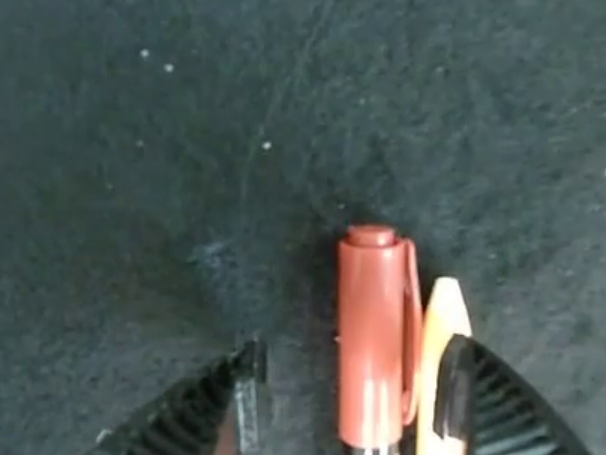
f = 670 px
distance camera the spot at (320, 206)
128 mm

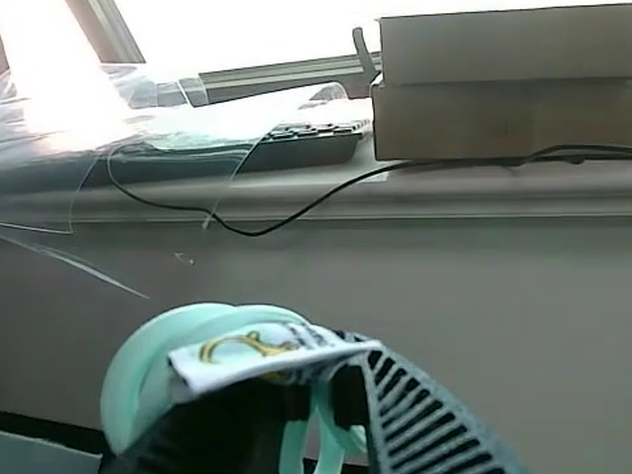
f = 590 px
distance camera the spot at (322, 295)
442 mm

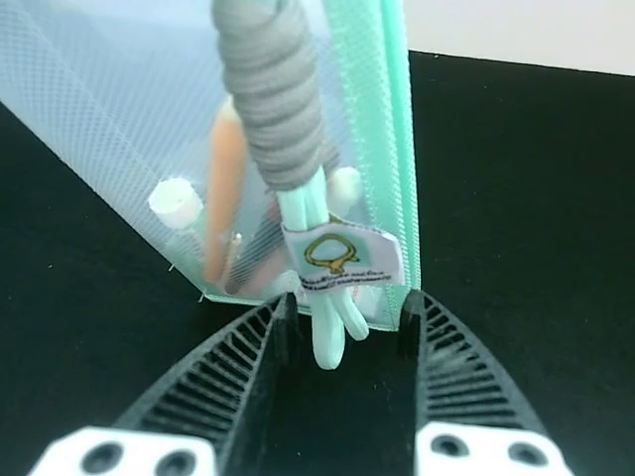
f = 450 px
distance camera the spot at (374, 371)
221 mm

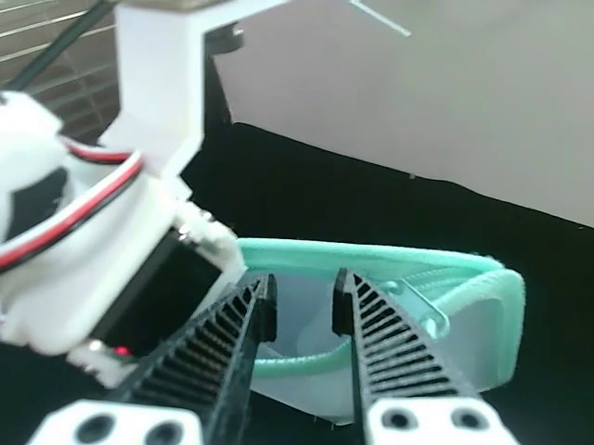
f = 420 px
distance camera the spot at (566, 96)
514 mm

